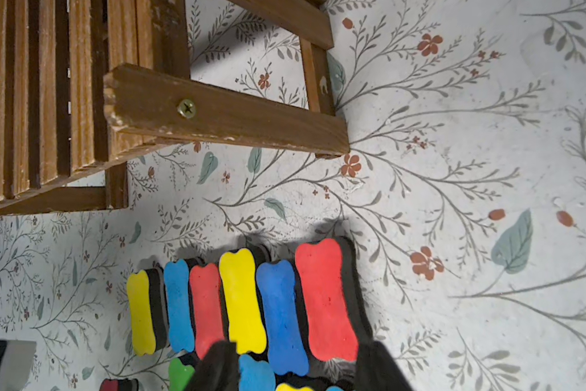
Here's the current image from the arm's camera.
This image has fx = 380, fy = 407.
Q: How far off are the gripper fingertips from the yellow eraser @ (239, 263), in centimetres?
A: Approx. 21.6 cm
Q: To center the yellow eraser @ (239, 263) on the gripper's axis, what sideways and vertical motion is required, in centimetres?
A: Left 4.9 cm, down 12.7 cm
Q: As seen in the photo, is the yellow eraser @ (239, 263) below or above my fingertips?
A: Above
